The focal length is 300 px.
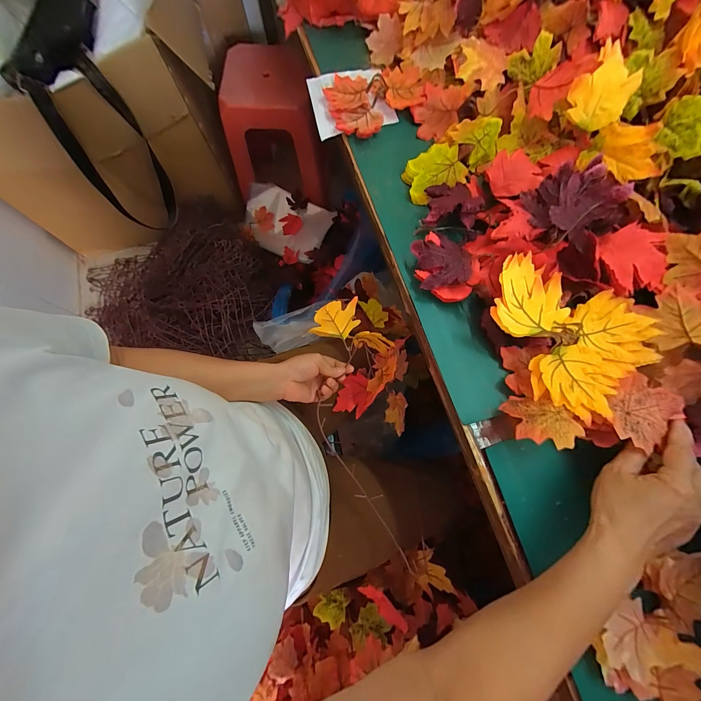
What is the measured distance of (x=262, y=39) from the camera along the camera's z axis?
105.0 cm

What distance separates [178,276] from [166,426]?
97.1cm

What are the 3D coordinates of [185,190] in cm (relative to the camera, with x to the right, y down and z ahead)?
(-64.1, -61.9, 115.3)

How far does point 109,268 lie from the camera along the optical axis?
1.26 metres

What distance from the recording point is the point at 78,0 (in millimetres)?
649

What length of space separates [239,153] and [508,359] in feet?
3.71

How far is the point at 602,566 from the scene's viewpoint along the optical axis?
26.8 cm

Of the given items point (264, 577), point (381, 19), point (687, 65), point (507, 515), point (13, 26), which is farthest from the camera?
point (13, 26)

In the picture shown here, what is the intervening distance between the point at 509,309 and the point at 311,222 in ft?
3.11

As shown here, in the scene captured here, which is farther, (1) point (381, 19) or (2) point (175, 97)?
(2) point (175, 97)

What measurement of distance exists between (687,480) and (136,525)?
18.18 inches

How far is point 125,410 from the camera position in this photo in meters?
0.25

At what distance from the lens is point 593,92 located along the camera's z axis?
15.52 inches

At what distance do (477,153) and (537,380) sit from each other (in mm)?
354

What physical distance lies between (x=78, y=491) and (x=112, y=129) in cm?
98.6

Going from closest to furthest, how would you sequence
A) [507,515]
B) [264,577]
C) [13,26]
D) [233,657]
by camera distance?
[233,657] → [264,577] → [507,515] → [13,26]

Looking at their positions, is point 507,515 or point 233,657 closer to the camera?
point 233,657

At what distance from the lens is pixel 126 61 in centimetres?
70.5

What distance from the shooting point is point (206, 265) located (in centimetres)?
106.4

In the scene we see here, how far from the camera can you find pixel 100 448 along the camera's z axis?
211 millimetres

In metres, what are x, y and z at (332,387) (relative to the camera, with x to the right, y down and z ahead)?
(-0.028, 0.058, 0.468)

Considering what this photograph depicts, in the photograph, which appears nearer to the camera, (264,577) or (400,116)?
(264,577)

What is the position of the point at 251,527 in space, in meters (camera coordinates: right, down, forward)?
(-0.092, 0.163, 0.275)
